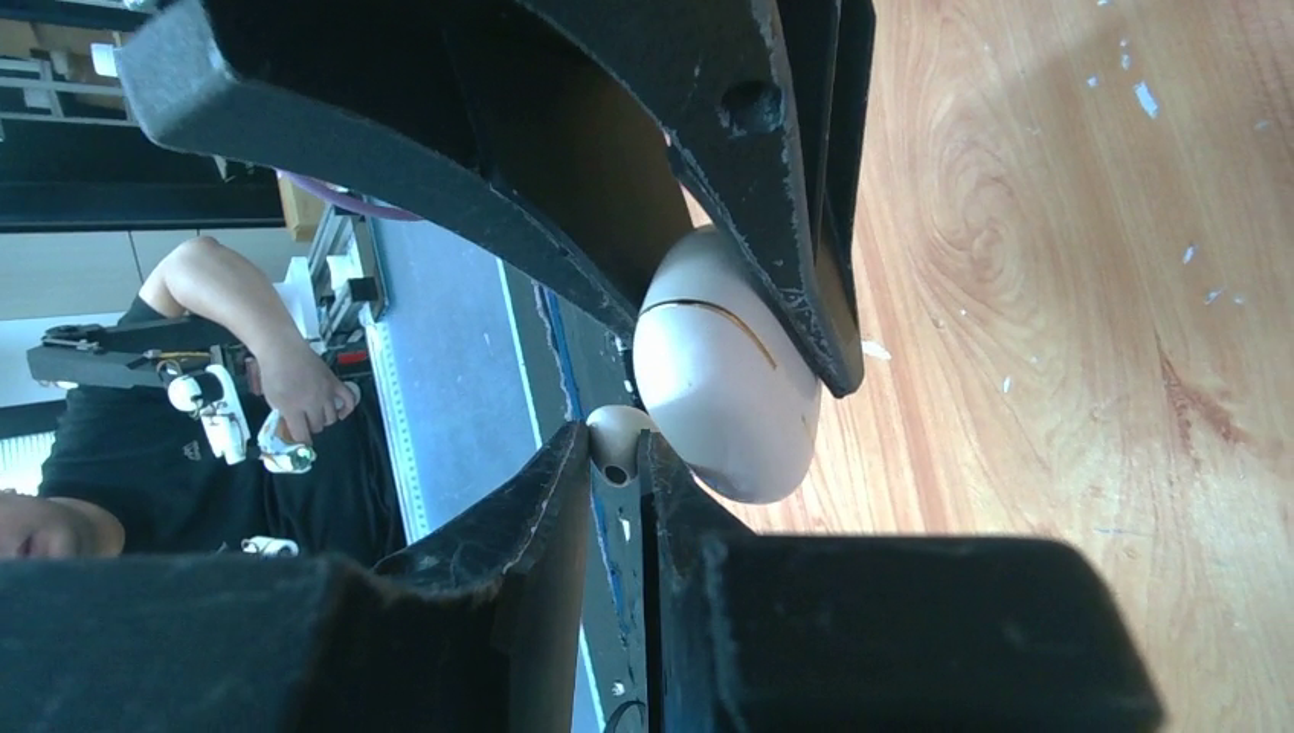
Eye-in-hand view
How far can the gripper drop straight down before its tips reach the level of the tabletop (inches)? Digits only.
4.6
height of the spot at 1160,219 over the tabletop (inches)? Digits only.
0.0
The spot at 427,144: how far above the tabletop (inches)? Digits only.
6.4
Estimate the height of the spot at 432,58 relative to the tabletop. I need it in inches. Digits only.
6.3
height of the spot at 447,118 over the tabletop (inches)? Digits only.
6.3
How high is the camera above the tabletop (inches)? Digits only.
7.6
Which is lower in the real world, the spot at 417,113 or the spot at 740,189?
spot at 740,189
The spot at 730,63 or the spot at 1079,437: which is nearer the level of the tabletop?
spot at 1079,437
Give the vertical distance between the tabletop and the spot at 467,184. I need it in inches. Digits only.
6.2
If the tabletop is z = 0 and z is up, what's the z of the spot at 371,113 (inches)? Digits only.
6.7
